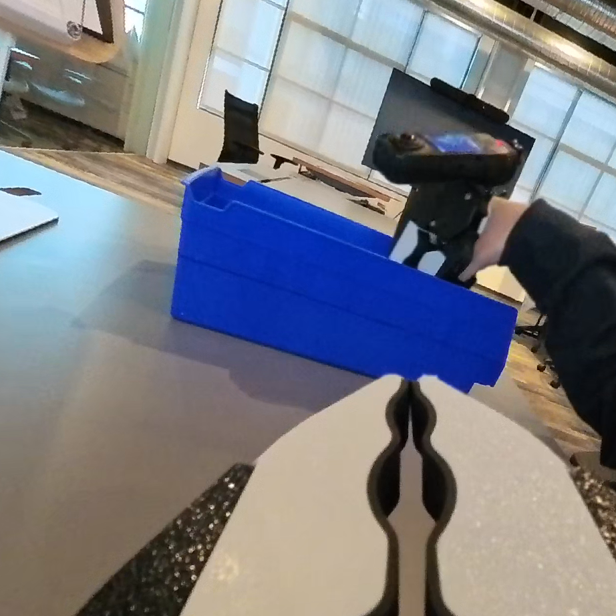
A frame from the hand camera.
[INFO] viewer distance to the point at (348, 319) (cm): 45.7
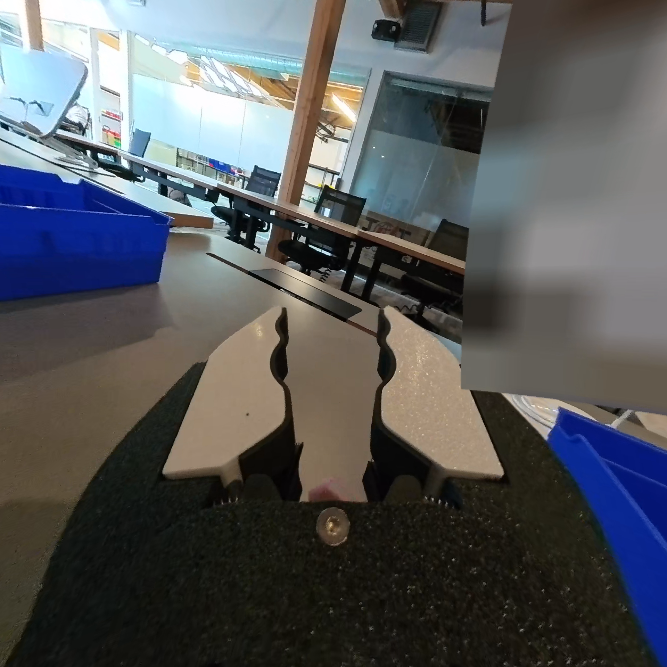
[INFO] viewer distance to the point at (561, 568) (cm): 4.6
